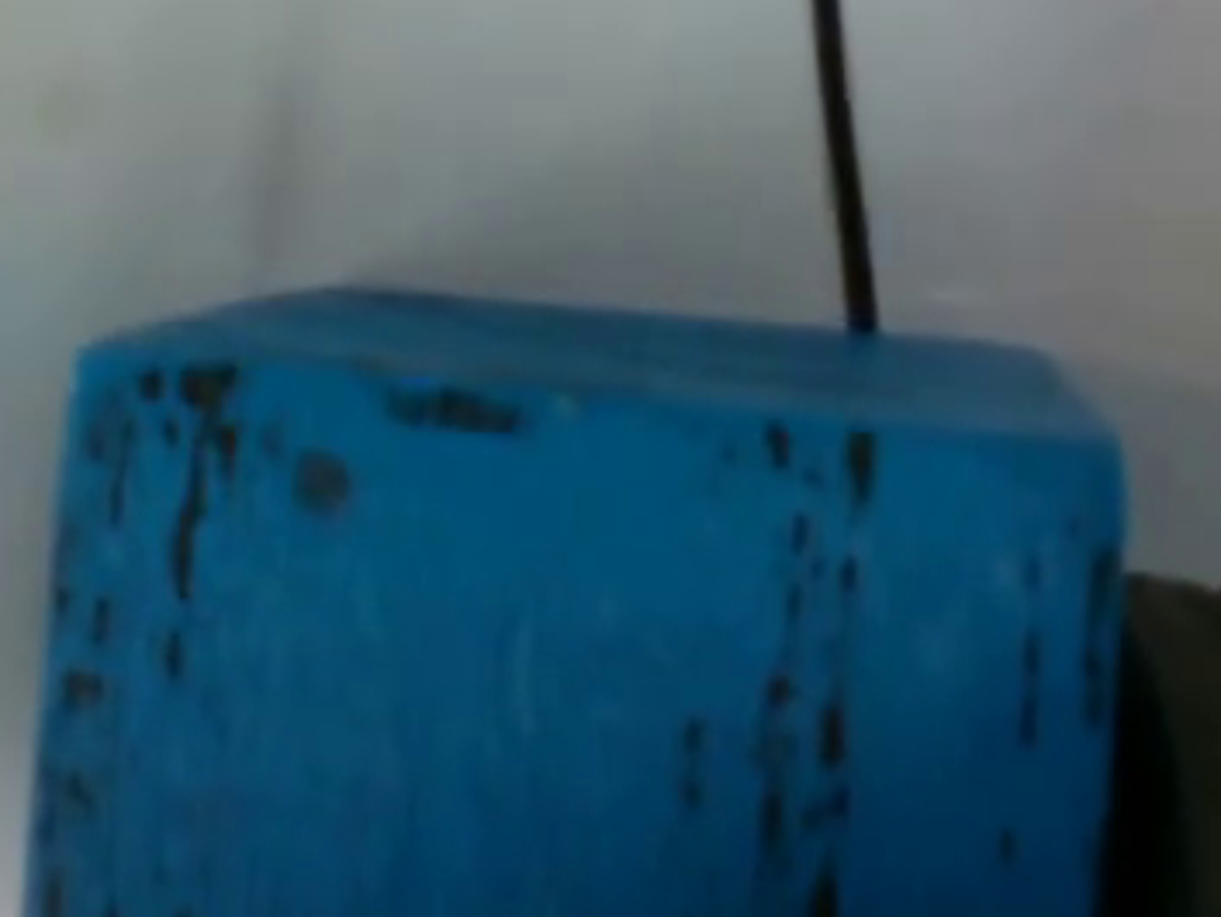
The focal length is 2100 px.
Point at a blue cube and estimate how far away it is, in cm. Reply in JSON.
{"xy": [475, 617], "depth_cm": 9.8}
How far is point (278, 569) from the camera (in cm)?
10.1
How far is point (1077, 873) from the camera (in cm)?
9.3
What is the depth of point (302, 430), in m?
0.101
